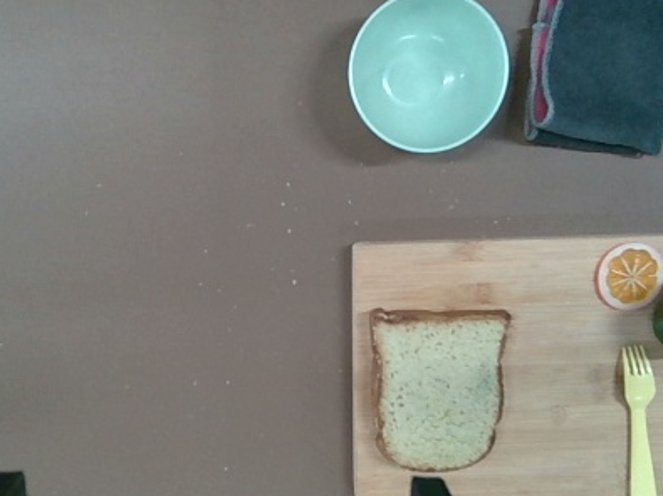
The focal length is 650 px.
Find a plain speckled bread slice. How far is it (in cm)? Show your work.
Position in the image: (440, 387)
Edge pixels: (374, 390), (503, 392)
Apparent size = √((503 - 374)² + (392 - 390)²) = 129 px
Physical size ≈ 11.2 cm
Distance from the camera = focal length · physical size / apparent size = 650 · 11.2 / 129 = 56.4 cm
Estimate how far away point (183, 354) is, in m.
0.578
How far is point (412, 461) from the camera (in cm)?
57.4
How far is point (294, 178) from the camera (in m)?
0.552
